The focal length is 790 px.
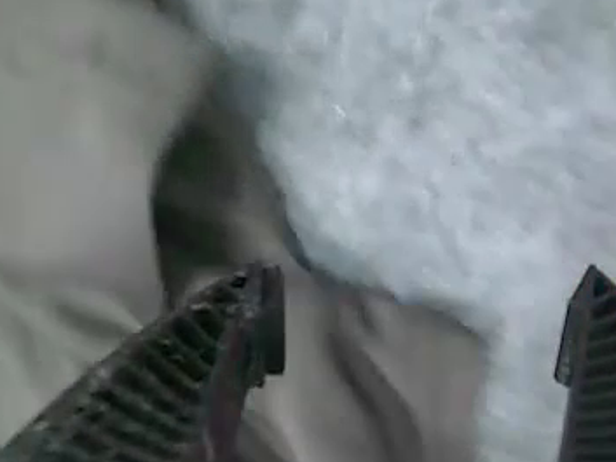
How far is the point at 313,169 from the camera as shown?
7.14 inches

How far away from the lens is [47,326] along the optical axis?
20.6 cm

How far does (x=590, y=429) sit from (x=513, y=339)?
0.112 metres

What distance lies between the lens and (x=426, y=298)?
0.655 ft

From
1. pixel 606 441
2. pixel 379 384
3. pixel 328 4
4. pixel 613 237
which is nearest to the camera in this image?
pixel 606 441

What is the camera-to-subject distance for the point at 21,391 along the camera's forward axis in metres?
0.220

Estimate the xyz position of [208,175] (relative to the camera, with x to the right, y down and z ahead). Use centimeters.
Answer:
(-2.2, -1.2, 17.6)

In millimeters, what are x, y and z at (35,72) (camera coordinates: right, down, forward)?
(-55, -32, 160)

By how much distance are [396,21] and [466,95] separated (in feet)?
0.074

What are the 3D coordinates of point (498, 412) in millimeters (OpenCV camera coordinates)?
(52, 49, 219)

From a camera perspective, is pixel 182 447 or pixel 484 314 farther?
pixel 484 314

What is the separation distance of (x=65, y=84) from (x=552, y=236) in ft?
0.375

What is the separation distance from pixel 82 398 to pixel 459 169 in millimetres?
106

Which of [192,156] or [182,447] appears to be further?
[192,156]

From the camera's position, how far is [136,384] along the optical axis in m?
0.103

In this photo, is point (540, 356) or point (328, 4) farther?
point (540, 356)

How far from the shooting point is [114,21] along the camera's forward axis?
154 mm

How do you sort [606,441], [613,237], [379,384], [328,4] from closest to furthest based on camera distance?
[606,441] < [328,4] < [613,237] < [379,384]

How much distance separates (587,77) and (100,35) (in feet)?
0.330

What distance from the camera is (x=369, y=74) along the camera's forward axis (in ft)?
0.550

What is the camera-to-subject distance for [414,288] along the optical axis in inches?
7.80

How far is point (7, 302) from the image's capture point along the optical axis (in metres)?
0.205
